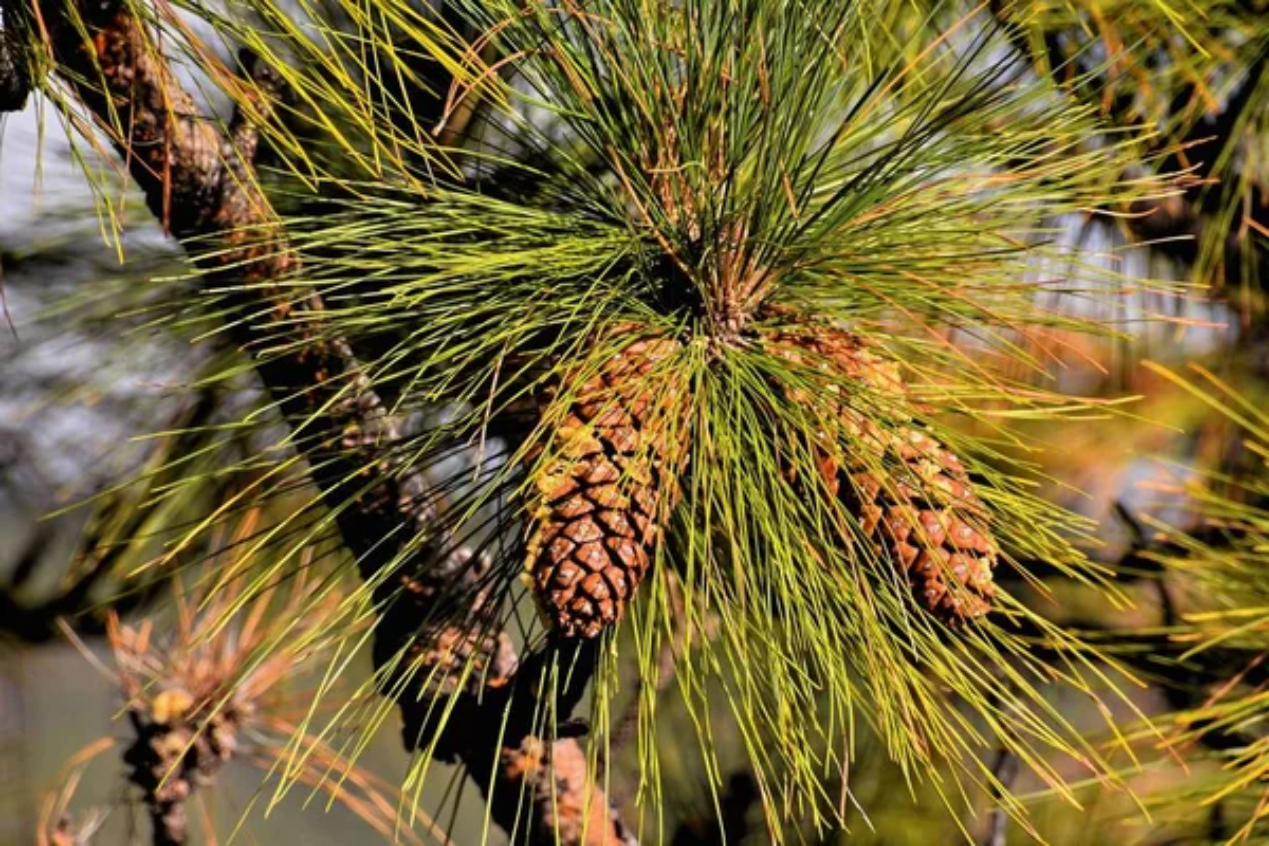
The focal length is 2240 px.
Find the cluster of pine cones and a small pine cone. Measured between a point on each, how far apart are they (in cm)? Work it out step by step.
Cluster of pine cones: pixel (650, 451), depth ~ 76.1 cm
Small pine cone: pixel (601, 493), depth ~ 73.3 cm
Difference in the image plane ~ 2.1 cm
Depth difference = 76.1 - 73.3 = 2.8 cm
Straight-line distance = sqrt(difference in the image plane**2 + depth difference**2) = sqrt(2.1**2 + 2.8**2) = 3.5 cm
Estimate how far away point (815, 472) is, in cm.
75.7
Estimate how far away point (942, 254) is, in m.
0.815
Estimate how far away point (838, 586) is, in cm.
79.1
